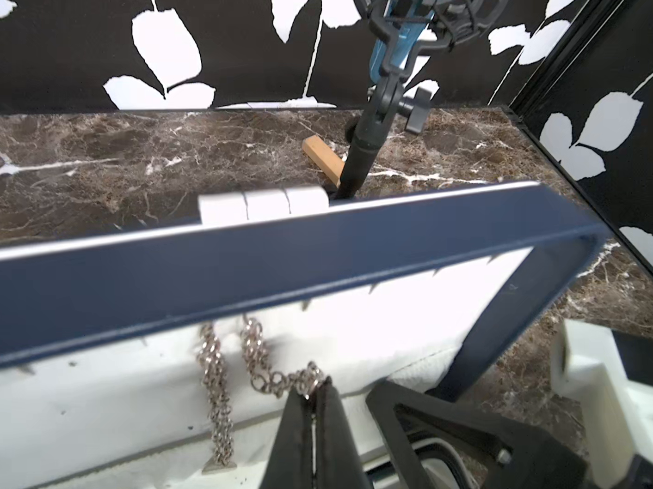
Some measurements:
- Depth of the small wooden block seen at [323, 156] from the viewer?
Options: 62.2 centimeters | 96.4 centimeters | 40.1 centimeters
- 40.1 centimeters
- distance the small wooden block seen at [323, 156] and the point at [556, 363]
Options: 31.0 centimeters | 47.1 centimeters
- 31.0 centimeters
- I want to know how far the point at [243, 57] is from the camera.
Options: 13.4 centimeters | 41.0 centimeters | 71.5 centimeters | 23.5 centimeters
- 41.0 centimeters
- Find the distance between the point at [556, 363] and the camera.
Options: 33.0 centimeters | 17.1 centimeters
- 17.1 centimeters
- Looking at this photo, what's the depth of the point at [425, 159]?
Options: 65.9 centimeters | 92.6 centimeters | 33.3 centimeters | 46.9 centimeters
- 46.9 centimeters
- distance from camera to the point at [490, 373]?
Options: 31.8 centimeters | 20.4 centimeters
- 31.8 centimeters
- Which one's nearer, the point at [46, 395] or the point at [397, 331]?
Options: the point at [46, 395] | the point at [397, 331]
- the point at [46, 395]
- The point at [549, 335] is how far from the camera?
Options: 17.3 centimeters | 72.8 centimeters | 8.4 centimeters | 35.5 centimeters
- 35.5 centimeters
